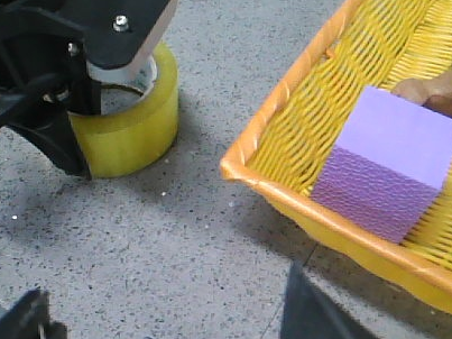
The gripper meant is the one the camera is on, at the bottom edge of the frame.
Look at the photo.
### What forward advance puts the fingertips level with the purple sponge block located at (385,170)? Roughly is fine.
19 centimeters

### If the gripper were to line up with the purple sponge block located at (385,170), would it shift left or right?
right

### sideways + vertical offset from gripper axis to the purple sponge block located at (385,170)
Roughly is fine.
12 centimeters right / 3 centimeters down

